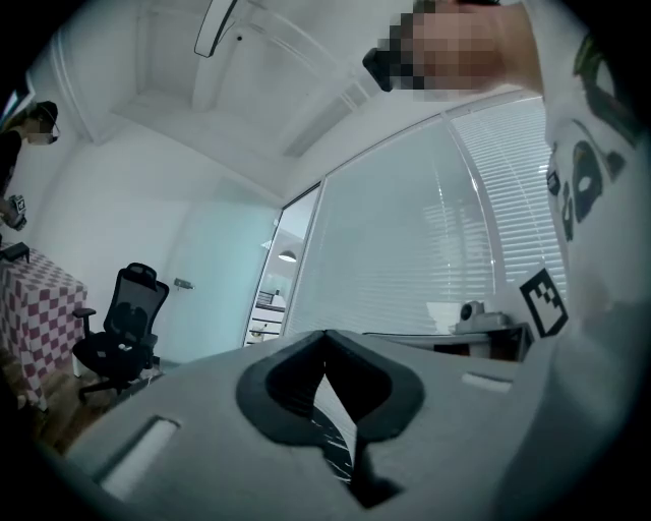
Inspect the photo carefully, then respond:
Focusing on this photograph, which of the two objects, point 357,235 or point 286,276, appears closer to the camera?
point 357,235

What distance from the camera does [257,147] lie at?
78.96 inches

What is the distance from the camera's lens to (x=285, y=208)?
2.107 meters

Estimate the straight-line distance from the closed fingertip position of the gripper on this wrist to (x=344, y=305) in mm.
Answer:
696

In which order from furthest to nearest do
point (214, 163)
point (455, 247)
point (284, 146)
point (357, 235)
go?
1. point (284, 146)
2. point (214, 163)
3. point (357, 235)
4. point (455, 247)

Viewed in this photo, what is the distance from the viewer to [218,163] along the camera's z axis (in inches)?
62.61

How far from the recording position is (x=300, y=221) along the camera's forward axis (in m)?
2.120

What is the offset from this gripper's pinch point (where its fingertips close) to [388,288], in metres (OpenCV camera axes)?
(0.265, 0.088, 0.524)

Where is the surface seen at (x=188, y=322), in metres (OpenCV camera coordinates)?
(-1.442, 0.702, 1.246)

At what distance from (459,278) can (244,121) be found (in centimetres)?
319.2

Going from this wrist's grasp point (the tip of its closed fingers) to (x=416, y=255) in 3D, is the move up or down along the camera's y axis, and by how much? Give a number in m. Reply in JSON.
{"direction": "up", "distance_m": 0.054}

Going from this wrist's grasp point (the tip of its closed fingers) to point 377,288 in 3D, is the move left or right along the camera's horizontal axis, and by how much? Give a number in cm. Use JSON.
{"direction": "right", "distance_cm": 23.1}

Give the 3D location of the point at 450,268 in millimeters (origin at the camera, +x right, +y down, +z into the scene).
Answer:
(458, 45, 475)

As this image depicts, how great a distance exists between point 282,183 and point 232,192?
2.673 feet

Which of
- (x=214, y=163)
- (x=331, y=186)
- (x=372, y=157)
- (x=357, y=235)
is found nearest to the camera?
(x=357, y=235)

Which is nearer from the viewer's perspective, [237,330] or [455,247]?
[455,247]

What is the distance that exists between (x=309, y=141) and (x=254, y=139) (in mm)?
890

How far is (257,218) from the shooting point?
192.2cm

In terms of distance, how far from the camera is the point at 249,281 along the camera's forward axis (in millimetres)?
1782

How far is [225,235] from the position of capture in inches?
64.05

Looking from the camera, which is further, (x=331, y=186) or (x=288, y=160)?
(x=288, y=160)

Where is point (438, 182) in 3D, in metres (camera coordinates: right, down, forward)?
(0.538, -0.347, 0.593)

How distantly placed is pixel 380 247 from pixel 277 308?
2012 mm

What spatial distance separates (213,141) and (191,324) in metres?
2.310

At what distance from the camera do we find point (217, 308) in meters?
1.476

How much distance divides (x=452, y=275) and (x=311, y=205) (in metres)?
1.632

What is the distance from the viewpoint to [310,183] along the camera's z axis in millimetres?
1633
